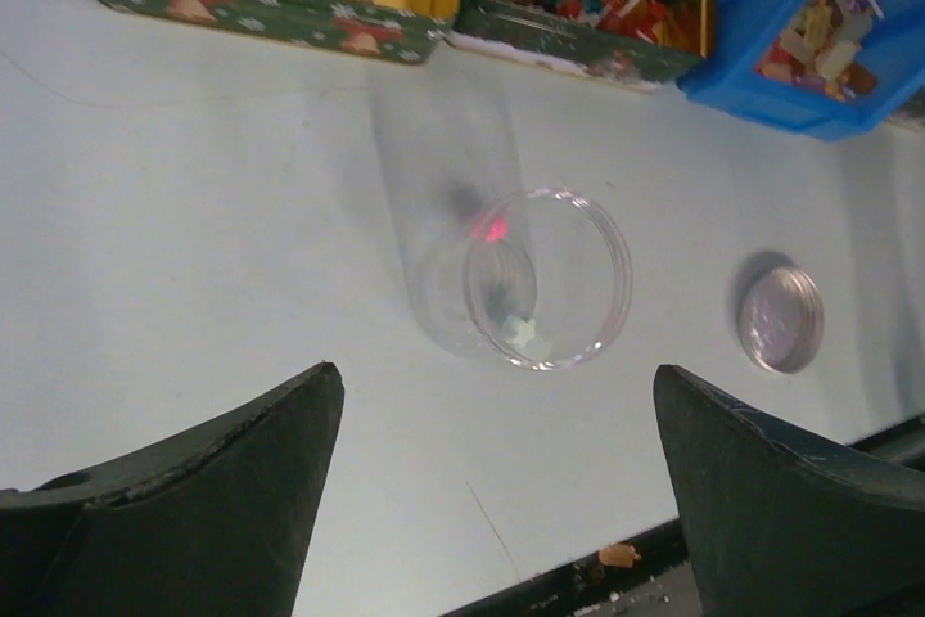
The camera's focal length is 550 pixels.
From the hand's current position, the silver lid at column 783, row 305 is to the right.
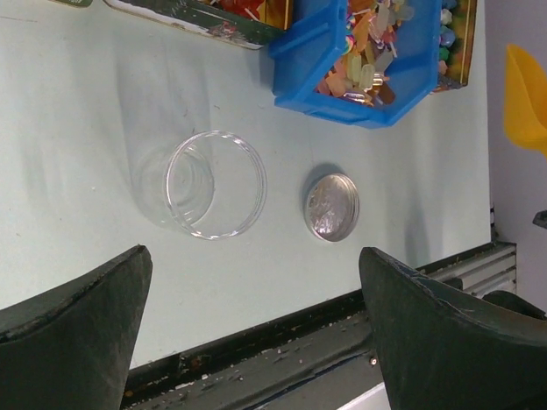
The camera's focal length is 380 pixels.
From the hand's current position, the blue bin at column 305, row 52 is to the right.
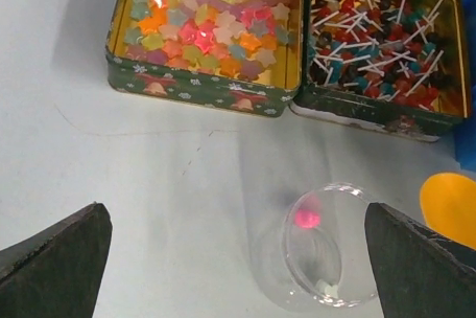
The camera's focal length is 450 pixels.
From the hand's current position, the scoop at column 462, row 210 is to the right.
